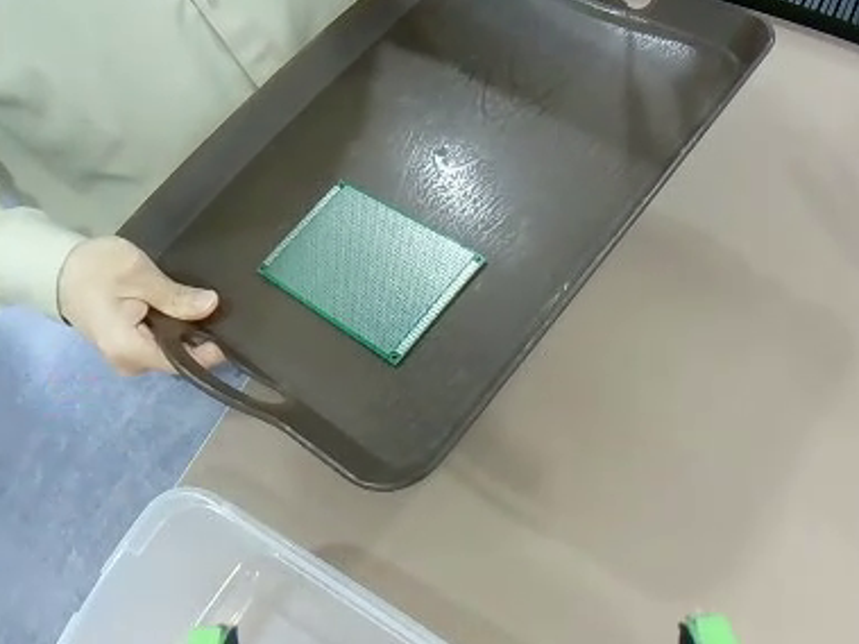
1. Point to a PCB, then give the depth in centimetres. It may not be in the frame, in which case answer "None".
(370, 270), 47.1 centimetres
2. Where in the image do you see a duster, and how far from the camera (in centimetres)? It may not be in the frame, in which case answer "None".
None
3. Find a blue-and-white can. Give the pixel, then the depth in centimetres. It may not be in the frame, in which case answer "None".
None
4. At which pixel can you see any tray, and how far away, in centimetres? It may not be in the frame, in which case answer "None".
(622, 62), 49.5 centimetres
